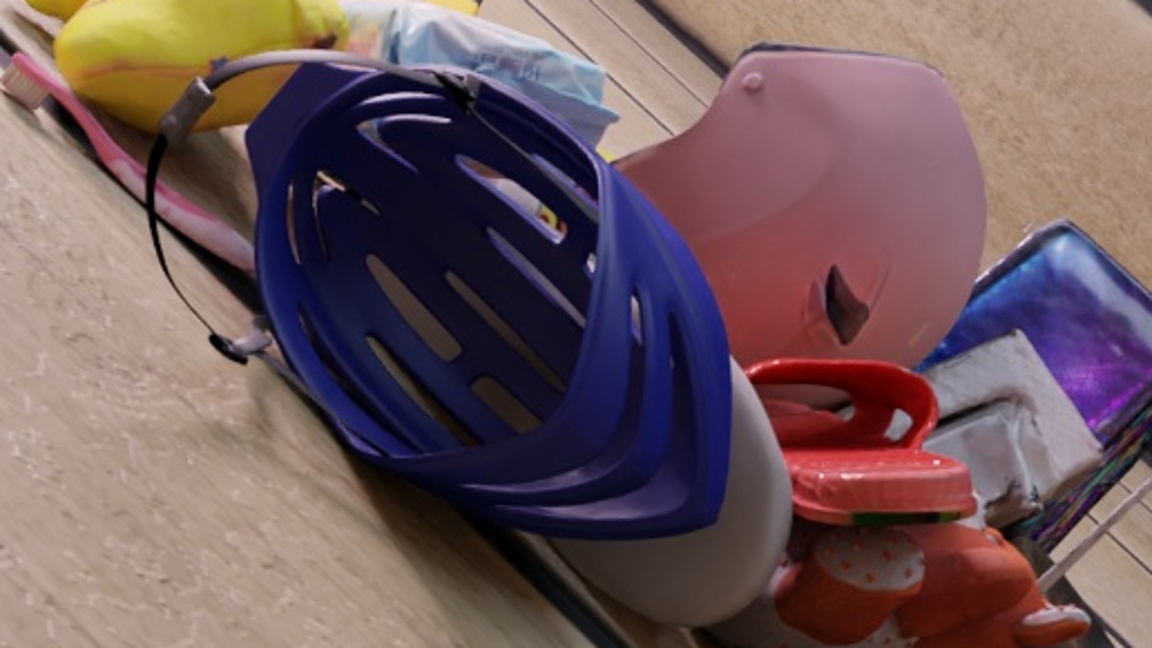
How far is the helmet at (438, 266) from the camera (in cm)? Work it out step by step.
Endpoints: (257, 295), (714, 295)
Real span ≈ 16.9 cm
Apparent span = 714 − 257 = 457 px
Focal length ≈ 2050 px
Distance from the camera = focal length × real span / apparent span = 2050 × 16.9 / 457 = 75.8 cm
